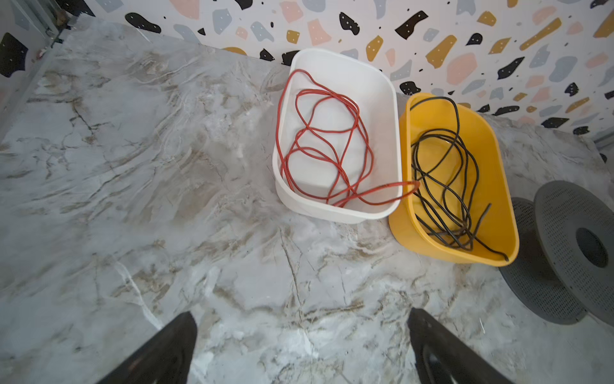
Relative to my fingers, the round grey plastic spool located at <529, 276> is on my right.
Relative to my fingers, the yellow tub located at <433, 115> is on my right.
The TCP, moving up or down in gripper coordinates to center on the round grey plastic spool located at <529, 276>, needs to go 165 mm down.
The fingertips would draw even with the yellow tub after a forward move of 323 mm.
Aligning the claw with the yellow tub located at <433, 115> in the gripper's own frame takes 225 mm right and 47 mm up.
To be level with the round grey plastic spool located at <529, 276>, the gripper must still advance 193 mm.
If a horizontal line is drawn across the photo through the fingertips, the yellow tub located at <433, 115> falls above it.
